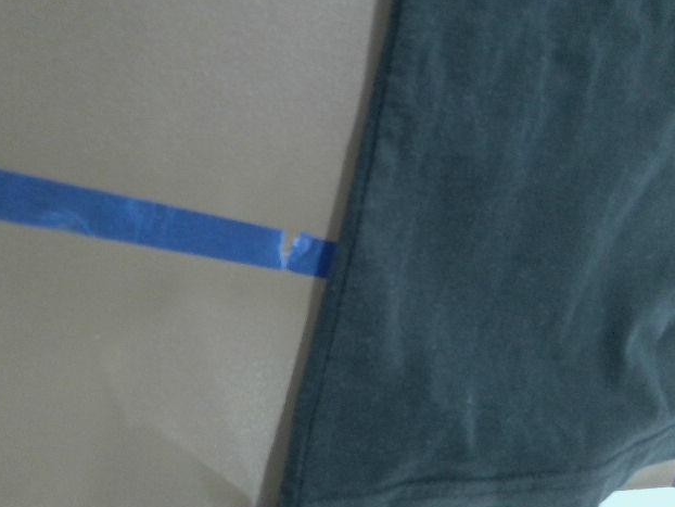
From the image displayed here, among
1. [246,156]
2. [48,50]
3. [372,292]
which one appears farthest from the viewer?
[372,292]

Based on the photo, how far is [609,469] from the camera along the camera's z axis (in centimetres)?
20.0

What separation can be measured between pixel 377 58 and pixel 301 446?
106 millimetres

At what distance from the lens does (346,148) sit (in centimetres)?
12.6

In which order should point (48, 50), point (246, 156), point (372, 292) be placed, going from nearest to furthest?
point (48, 50)
point (246, 156)
point (372, 292)

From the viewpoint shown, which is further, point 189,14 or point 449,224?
point 449,224

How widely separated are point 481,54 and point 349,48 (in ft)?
0.123

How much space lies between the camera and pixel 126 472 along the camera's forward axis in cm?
12.7

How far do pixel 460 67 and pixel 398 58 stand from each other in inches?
0.74

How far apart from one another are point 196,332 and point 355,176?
2.18 inches

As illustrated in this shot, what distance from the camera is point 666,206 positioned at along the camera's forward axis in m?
0.183

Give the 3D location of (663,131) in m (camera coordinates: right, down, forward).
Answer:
(0.111, -0.041, 0.171)

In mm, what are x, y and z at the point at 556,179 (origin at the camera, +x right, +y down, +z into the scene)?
(68, -23, 157)

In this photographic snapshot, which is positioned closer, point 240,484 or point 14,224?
point 14,224

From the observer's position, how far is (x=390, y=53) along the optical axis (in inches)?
4.81

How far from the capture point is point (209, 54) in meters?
0.107

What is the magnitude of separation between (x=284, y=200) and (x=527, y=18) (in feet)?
0.271

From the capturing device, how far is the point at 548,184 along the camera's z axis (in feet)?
0.511

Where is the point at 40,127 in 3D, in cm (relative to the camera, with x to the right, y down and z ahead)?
(-5.8, -2.5, 9.9)

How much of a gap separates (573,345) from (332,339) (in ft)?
0.319

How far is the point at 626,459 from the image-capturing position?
20.5cm

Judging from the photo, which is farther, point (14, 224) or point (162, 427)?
point (162, 427)

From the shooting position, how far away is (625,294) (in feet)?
0.607
